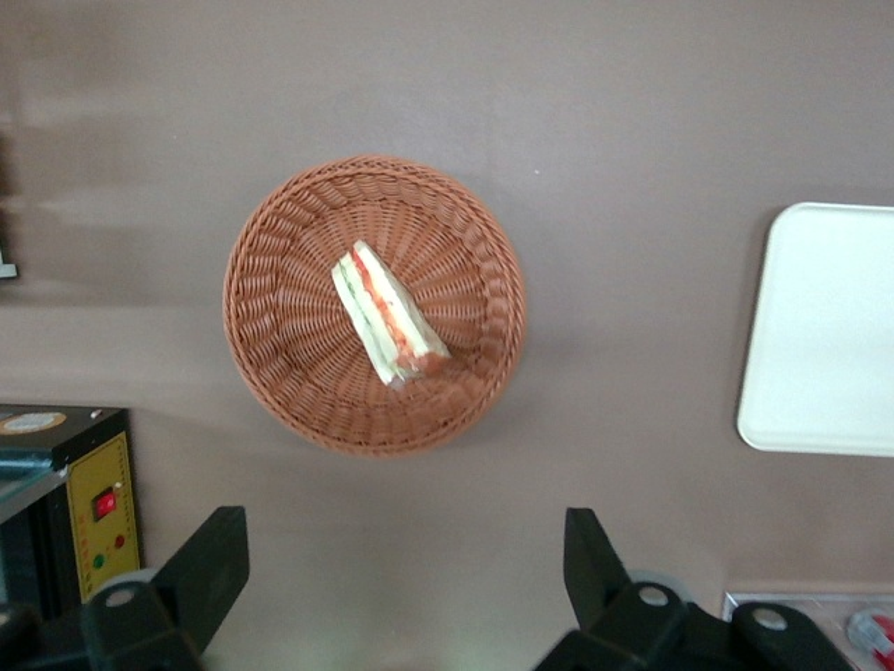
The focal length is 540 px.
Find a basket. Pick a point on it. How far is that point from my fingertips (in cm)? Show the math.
Where the fingertips would meet: at (410, 516), depth: about 16.3 cm
Basket: at (280, 378), depth: about 56.2 cm
Ahead = object depth - fingertip depth = 56.2 - 16.3 = 39.9 cm
Right of the fingertips: about -16.5 cm
Down from the fingertips: about -1.6 cm
Straight-line distance = sqrt(ahead^2 + right^2 + down^2) = sqrt(39.9^2 + (-16.5)^2 + (-1.6)^2) = 43.2 cm
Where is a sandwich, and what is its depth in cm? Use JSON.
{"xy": [389, 316], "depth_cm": 48.0}
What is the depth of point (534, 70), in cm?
52.5
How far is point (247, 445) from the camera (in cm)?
60.9
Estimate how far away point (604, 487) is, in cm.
61.4
